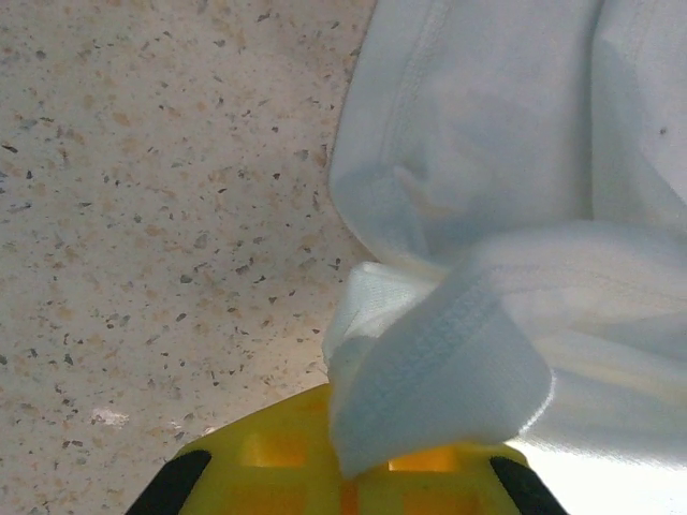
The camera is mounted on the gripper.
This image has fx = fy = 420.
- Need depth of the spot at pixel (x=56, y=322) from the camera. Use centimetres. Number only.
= 11.6
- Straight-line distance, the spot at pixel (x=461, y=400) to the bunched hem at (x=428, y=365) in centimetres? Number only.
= 0.9
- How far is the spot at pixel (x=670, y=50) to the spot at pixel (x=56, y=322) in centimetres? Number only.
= 20.1
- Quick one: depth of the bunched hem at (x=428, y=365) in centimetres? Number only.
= 7.8
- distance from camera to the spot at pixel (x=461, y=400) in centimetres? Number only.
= 7.7
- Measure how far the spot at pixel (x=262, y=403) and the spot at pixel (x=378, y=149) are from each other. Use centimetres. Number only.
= 8.4
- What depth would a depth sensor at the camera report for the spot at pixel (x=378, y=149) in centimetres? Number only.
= 12.2
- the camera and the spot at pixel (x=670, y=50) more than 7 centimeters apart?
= Yes.
